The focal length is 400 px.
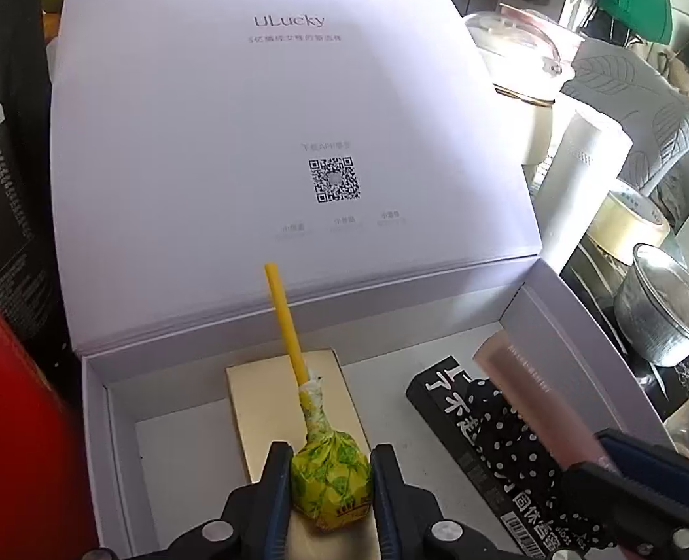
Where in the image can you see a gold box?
(263, 392)

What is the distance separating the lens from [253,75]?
15.5cm

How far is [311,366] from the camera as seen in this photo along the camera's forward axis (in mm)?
150

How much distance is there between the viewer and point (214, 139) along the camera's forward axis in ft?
0.476

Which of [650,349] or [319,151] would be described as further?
[650,349]

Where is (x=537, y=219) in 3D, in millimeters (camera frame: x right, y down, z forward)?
(127, -44, 244)

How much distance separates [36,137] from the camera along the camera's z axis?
0.126 m

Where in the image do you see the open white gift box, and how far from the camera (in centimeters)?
[107,431], 11.7 centimeters

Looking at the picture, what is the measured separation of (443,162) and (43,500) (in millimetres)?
204

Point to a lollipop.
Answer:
(329, 477)

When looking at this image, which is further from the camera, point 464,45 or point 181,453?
point 464,45

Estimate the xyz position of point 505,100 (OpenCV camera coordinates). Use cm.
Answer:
(9.6, -11.2, 21.3)

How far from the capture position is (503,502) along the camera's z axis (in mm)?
142

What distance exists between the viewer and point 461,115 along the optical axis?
0.618 ft

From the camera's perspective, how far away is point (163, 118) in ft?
0.458

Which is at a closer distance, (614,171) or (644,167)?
(614,171)

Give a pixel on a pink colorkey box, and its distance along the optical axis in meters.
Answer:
(532, 392), 0.121 meters

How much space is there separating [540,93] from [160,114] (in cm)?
21.2

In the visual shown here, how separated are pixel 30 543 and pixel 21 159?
14.4 cm

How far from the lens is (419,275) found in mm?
169

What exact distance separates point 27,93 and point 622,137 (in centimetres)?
30.1
